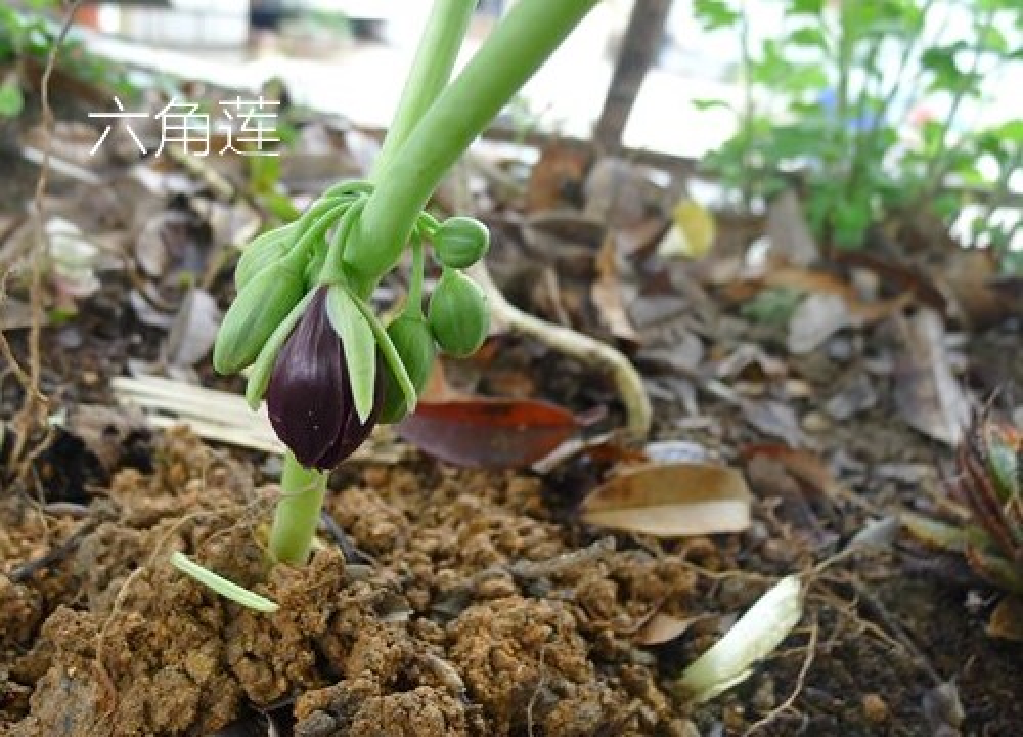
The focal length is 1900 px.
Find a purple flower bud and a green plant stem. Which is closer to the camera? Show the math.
Purple flower bud: pixel (316, 394), depth ≈ 34.4 cm
Green plant stem: pixel (297, 512), depth ≈ 38.6 cm
Comparison: 34.4 < 38.6
Closer: purple flower bud
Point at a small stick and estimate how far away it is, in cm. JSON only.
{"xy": [575, 351], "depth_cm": 54.0}
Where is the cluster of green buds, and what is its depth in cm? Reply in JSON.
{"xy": [342, 328], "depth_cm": 33.9}
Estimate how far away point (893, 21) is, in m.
0.66
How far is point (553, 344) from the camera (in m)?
0.54
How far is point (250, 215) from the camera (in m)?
0.62
